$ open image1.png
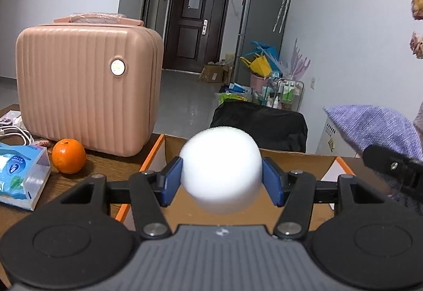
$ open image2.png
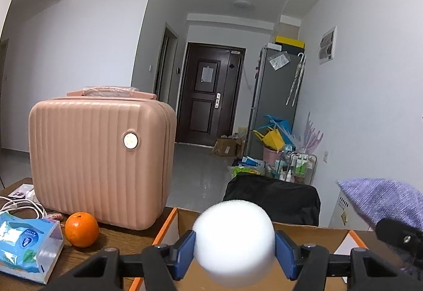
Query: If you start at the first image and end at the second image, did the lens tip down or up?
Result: up
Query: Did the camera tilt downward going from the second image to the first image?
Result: yes
